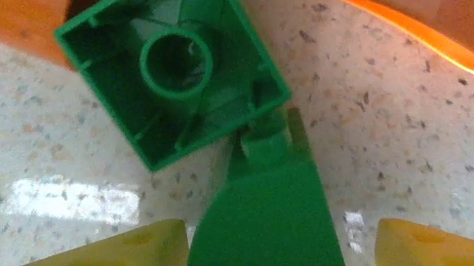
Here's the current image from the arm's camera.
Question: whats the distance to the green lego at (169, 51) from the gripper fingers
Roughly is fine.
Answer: ~5 cm.

